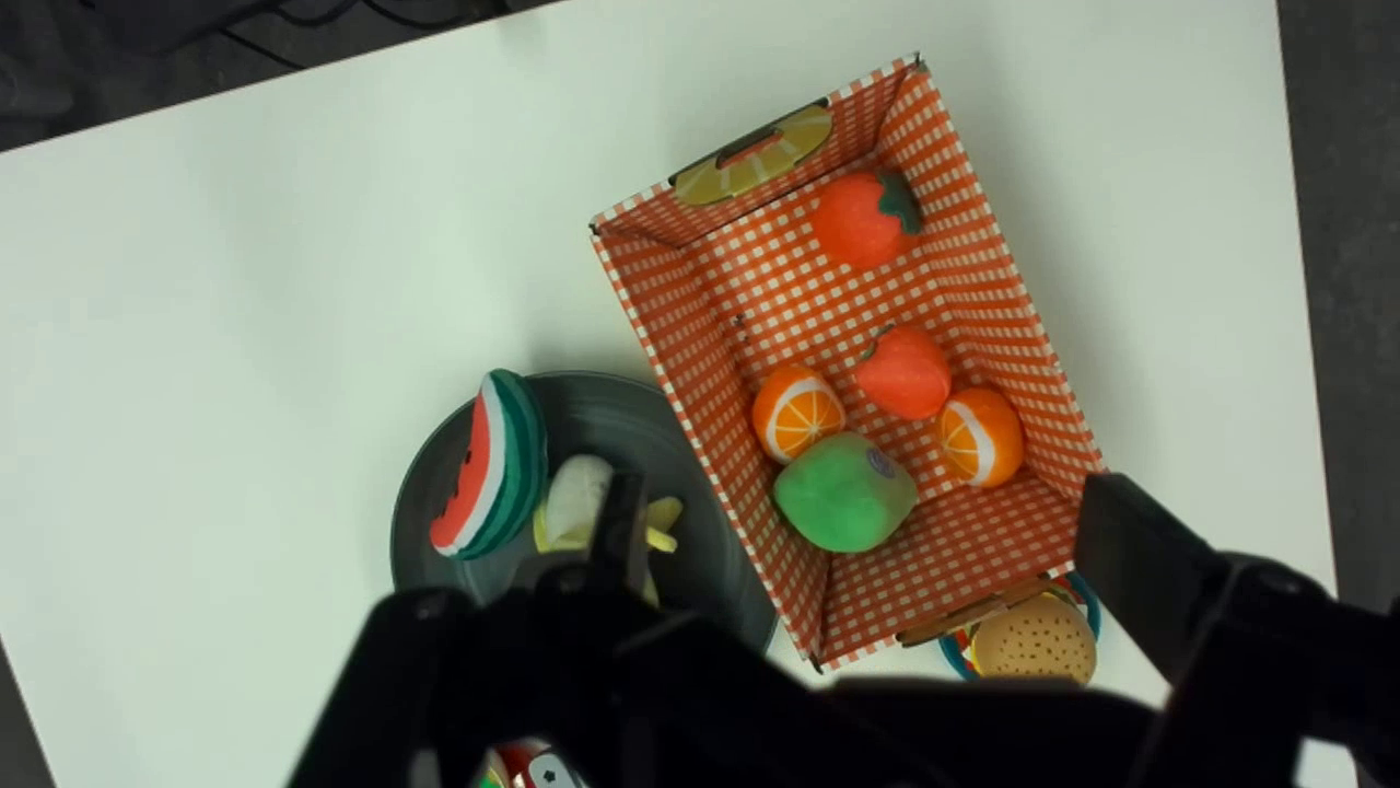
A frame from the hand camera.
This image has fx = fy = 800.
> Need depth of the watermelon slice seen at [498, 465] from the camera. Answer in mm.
456 mm
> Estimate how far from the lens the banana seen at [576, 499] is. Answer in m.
0.474 m
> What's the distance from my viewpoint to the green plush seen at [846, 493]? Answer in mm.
424 mm
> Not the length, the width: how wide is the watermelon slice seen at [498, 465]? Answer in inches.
1.9 in
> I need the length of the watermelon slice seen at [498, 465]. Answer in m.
0.111 m
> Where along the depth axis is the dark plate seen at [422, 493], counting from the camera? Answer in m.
0.518 m
